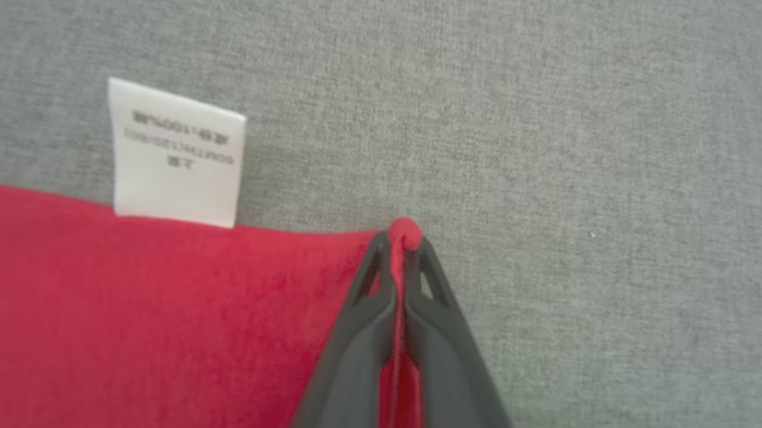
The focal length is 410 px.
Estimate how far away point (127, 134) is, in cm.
8.3
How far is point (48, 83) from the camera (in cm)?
10.5
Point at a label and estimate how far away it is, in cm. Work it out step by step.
Pixel: (179, 135)
Endpoints: (113, 146), (241, 160)
Apparent span = sqrt((241 - 113)**2 + (160 - 146)**2) = 129 px
Real span ~ 2.6 cm
Depth = focal length * real span / apparent span = 410 * 2.6 / 129 = 8.3 cm
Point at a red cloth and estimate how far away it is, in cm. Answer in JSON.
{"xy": [86, 344], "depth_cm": 9.0}
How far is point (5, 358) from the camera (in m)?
0.09
